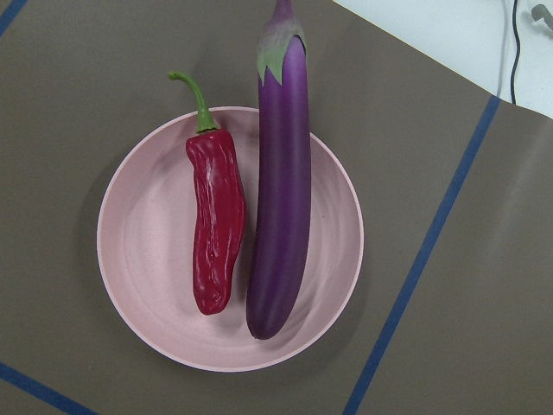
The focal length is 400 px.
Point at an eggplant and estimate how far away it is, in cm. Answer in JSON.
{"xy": [281, 242], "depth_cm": 27.9}
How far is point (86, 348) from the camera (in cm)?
30.8
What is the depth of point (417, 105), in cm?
35.8
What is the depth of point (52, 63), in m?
0.331
